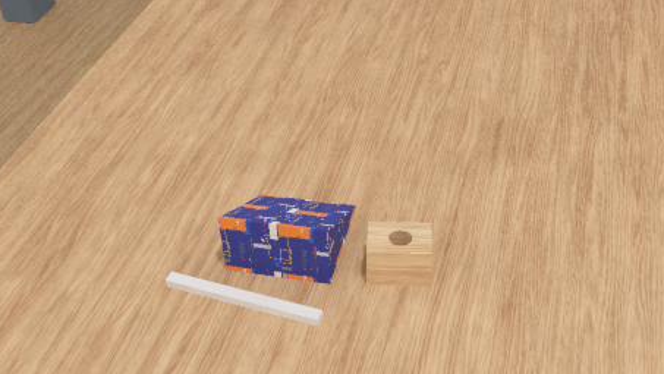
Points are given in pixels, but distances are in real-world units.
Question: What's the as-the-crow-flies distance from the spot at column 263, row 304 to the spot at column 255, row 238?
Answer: around 2.7 inches

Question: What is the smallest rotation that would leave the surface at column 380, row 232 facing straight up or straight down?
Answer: around 1 degree

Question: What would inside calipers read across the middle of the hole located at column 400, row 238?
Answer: around 0.9 inches

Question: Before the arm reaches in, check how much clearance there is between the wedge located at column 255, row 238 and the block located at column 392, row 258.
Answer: around 1.2 inches

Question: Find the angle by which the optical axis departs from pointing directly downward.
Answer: around 52 degrees

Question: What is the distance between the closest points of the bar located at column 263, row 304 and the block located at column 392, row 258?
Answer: around 2.5 inches

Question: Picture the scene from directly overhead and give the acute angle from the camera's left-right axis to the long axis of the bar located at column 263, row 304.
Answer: around 21 degrees

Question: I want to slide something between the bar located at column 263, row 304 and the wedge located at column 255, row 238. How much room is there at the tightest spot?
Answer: around 1.2 inches

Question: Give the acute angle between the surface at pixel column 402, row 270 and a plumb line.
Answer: around 0 degrees

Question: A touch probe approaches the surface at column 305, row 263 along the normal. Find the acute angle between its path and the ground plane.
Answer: around 0 degrees

